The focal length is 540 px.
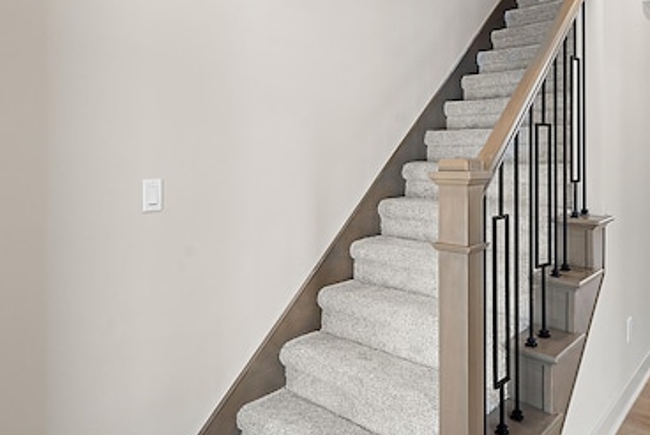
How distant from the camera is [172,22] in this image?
6.16 ft

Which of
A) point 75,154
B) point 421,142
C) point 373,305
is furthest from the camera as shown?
point 421,142

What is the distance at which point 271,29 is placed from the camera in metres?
2.19

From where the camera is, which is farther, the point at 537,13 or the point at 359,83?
the point at 537,13

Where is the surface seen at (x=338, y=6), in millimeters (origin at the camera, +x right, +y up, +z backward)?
(66, 1005, -2489)

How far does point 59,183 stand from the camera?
1685 millimetres

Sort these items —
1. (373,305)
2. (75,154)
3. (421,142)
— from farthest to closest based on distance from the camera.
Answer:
(421,142)
(373,305)
(75,154)

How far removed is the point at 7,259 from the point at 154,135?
0.57 meters

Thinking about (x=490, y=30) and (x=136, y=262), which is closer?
(x=136, y=262)

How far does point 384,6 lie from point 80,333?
2.07 metres

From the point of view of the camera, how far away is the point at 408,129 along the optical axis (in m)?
3.03

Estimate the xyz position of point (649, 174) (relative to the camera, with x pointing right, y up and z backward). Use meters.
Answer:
(1.74, 0.23, -2.76)

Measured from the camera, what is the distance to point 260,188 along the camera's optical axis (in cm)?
223

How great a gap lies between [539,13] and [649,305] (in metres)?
2.03

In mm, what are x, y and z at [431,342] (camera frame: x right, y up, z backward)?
(406, -460, -2050)

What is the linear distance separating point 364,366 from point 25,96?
145cm

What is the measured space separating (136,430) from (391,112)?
6.16 feet

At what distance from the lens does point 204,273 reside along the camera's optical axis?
2.08 m

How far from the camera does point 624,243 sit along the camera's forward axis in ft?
7.87

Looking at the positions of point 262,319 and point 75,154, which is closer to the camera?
point 75,154

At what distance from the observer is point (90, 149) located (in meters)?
1.74

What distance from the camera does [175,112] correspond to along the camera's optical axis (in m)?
1.93

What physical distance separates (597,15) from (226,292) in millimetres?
1851
